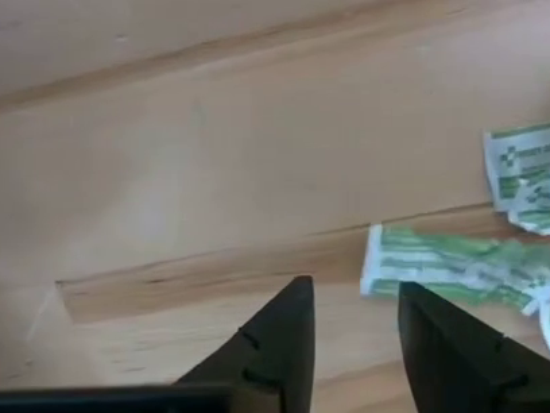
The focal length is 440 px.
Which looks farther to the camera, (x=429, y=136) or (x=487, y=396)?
(x=429, y=136)

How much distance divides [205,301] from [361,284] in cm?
5.0

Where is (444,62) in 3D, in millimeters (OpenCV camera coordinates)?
(42, -35, 104)

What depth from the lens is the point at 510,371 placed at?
59 mm

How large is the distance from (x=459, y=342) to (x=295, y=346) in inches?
1.08

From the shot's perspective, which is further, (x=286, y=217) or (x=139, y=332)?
(x=139, y=332)

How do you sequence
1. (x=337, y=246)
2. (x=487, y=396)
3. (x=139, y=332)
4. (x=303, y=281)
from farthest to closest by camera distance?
(x=139, y=332) → (x=337, y=246) → (x=303, y=281) → (x=487, y=396)

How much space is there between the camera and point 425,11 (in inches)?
4.00

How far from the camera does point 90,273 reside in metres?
0.14

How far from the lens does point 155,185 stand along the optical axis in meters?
0.13

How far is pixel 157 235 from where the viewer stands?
13.6cm

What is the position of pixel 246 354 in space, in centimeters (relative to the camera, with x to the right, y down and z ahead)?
(-0.4, 2.3, 6.7)

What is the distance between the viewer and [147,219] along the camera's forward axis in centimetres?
13.4

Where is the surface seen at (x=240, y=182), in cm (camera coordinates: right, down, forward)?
(-0.9, -0.7, 12.5)

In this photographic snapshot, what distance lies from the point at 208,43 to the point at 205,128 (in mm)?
22

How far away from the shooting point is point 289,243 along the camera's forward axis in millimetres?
128

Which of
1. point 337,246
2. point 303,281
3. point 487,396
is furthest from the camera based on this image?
point 337,246

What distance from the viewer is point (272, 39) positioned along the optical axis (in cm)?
11.1

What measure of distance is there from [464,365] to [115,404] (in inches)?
2.09

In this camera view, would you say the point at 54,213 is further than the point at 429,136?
Yes

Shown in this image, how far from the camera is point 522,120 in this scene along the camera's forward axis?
104mm

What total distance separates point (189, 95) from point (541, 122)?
0.298 feet

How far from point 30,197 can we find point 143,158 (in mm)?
40
